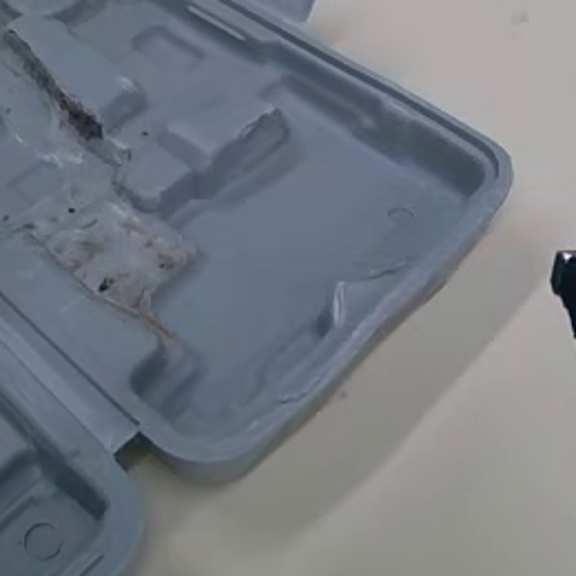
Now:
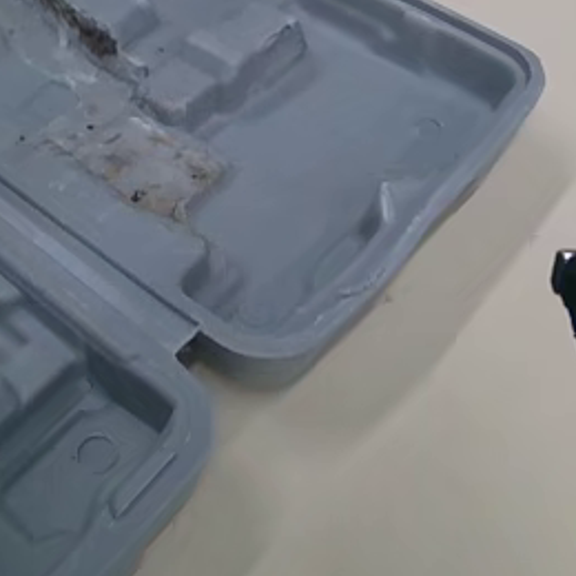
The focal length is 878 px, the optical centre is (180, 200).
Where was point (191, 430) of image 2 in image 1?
[119, 532]
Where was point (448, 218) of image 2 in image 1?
[412, 313]
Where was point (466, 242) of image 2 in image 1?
[426, 340]
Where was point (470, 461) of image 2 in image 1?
[403, 570]
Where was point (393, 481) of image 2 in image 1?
out of view
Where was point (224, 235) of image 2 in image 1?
[184, 327]
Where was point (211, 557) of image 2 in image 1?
out of view
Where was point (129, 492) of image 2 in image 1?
out of view
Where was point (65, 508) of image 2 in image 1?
out of view
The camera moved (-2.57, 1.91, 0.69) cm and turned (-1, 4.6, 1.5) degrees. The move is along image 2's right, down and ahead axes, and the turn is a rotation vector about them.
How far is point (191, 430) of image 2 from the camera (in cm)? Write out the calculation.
In image 1: (119, 532)
Lens distortion: small
Corrected for the turn = (119, 532) rotated by (1, -4.6, -1.5) degrees = (57, 520)
Shift in x = 57 - 191 = -134 px
Pixels from centre = 57 - 180 = -123 px
Depth = (focal length * move right - pixels from centre * move ahead) / shift = (878 * (-2.57) - (-123) * 0.69) / (-134) = (-2256.46 - (-84.87)) / (-134) = -2171.59 / (-134) = 16.2 cm
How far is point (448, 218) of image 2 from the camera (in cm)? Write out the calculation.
In image 1: (412, 313)
Lens distortion: small
Corrected for the turn = (412, 313) rotated by (1, -4.6, -1.5) degrees = (340, 291)
Shift in x = 340 - 448 = -108 px
Pixels from centre = 340 - 180 = 160 px
Depth = (focal length * move right - pixels from centre * move ahead) / shift = (878 * (-2.57) - 160 * 0.69) / (-108) = (-2256.46 - 110.4) / (-108) = -2366.86 / (-108) = 21.9 cm
